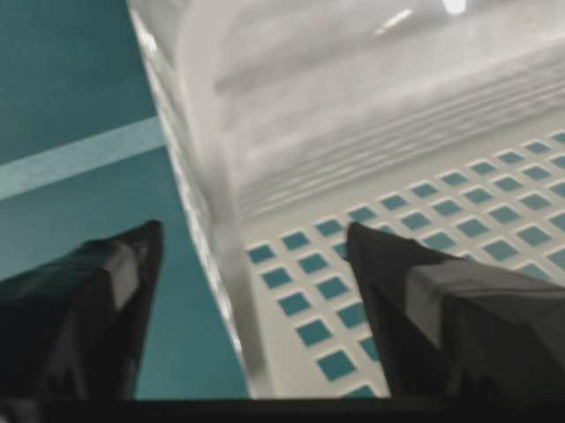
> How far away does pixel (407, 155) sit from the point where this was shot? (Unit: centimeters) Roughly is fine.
27 centimeters
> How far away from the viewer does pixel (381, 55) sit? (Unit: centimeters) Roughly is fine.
24 centimeters
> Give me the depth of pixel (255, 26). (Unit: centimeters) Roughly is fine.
21 centimeters
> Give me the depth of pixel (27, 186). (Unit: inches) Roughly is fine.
8 inches
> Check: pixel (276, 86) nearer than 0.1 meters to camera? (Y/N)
N
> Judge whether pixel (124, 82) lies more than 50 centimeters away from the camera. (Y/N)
N
